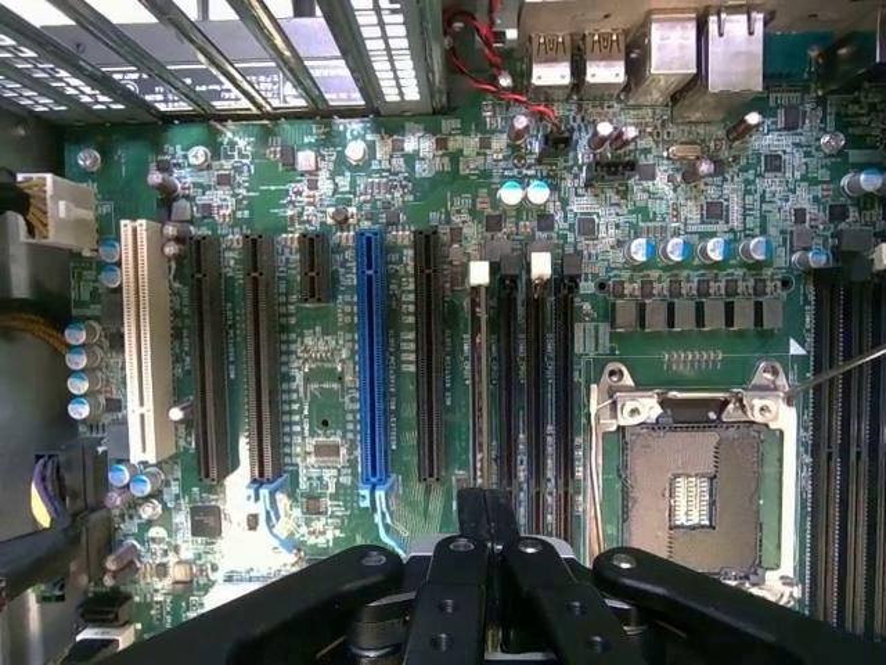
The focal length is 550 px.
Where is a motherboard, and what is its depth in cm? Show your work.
Pixel: (364, 319)
Edges: (79, 375), (815, 344)
Apparent span = √((815 − 79)² + (375 − 344)²) = 737 px
Real span ≈ 26.9 cm
Depth = focal length × real span ÷ apparent span = 550 × 26.9 ÷ 737 = 20.1 cm
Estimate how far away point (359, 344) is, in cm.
19.7
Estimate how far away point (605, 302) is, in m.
0.198
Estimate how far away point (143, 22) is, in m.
0.135
